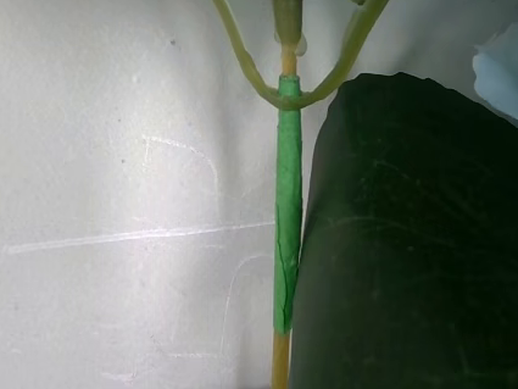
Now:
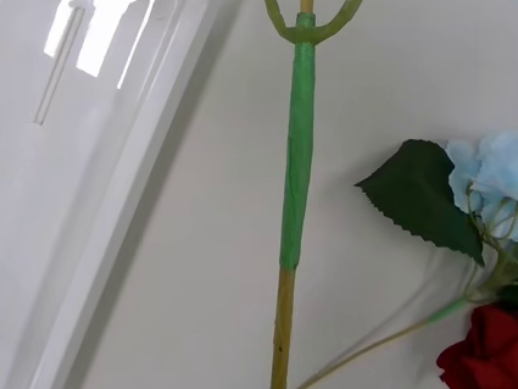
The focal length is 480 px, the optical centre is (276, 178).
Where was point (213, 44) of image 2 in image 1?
out of view
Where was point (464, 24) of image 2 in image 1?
out of view
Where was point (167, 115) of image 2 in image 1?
out of view
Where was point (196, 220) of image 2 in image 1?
out of view
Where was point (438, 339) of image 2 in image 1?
out of view
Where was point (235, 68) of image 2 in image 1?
out of view
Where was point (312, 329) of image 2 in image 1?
out of view
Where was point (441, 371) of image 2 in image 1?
out of view
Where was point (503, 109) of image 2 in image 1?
out of view
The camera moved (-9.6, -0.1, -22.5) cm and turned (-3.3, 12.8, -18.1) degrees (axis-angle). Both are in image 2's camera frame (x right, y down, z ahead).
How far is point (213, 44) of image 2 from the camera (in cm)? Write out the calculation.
In image 1: out of view, so can't triangulate
Depth ~ 30.0 cm
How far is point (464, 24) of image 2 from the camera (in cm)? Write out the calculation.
In image 1: out of view, so can't triangulate
Depth ~ 31.1 cm
